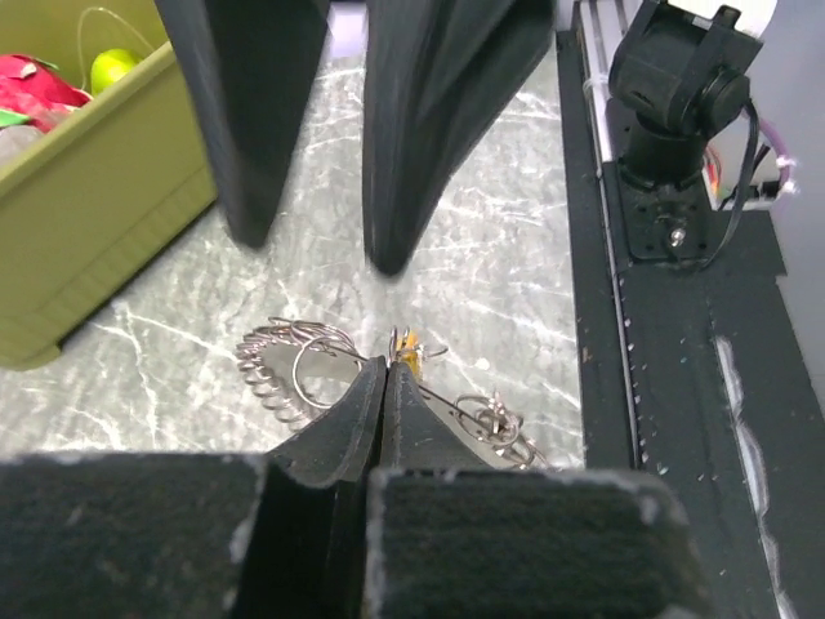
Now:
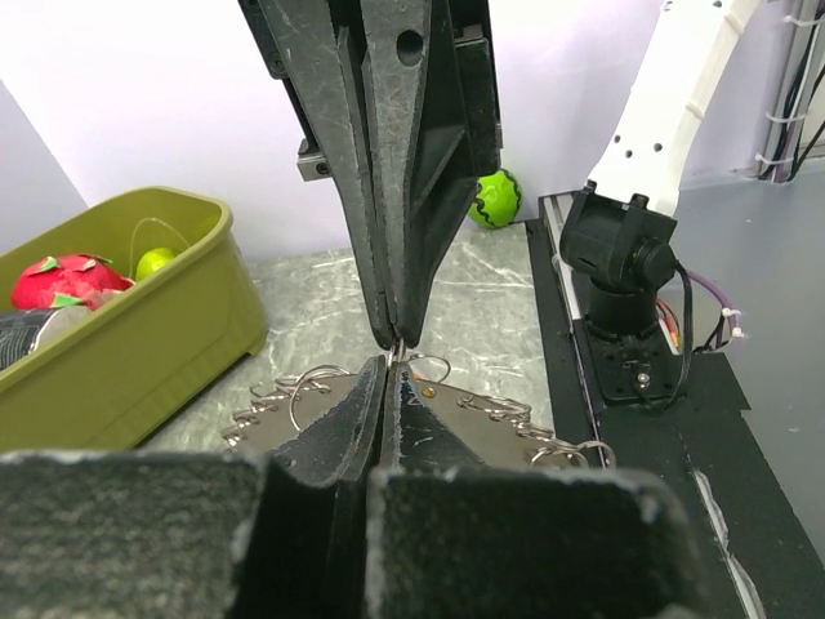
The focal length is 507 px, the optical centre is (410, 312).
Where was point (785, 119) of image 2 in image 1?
out of view
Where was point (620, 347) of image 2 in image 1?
[655, 198]
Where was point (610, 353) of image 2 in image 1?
[642, 205]
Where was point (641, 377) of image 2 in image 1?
[674, 234]
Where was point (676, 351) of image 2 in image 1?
[715, 205]
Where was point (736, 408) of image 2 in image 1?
[772, 273]
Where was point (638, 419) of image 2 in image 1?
[665, 280]
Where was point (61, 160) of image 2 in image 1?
out of view
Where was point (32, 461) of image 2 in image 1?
on the gripper
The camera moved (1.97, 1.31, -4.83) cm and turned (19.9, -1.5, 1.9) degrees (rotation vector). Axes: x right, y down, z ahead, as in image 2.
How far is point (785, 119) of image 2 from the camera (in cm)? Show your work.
Same point in image 1: out of view, so can't triangulate
Depth ≈ 60.9 cm
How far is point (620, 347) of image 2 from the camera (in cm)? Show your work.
Same point in image 1: (655, 198)
Lens distortion: small
Without the rotation = (655, 198) rotated by (-19.9, 1.5, -1.9) degrees = (666, 368)
Disparity in x = 666 - 620 = 46 px
Pixels from centre = 666 - 410 = 256 px
Depth = (focal length · move right - pixels from centre · move ahead) / disparity = (507 · 1.97 - 256 · (-4.83)) / 46 = (998.79 - (-1236.48)) / 46 = 2235.27 / 46 = 48.6 cm
